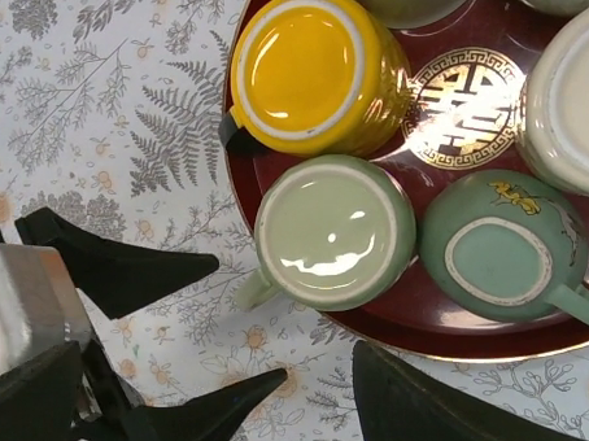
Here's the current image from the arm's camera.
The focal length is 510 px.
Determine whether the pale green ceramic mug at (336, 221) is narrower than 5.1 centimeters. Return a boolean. false
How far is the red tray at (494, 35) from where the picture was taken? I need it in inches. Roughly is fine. Estimated at 11 inches.
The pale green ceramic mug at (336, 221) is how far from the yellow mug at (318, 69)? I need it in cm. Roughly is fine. Looks like 8 centimeters.
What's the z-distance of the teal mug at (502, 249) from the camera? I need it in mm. 255 millimeters or so.
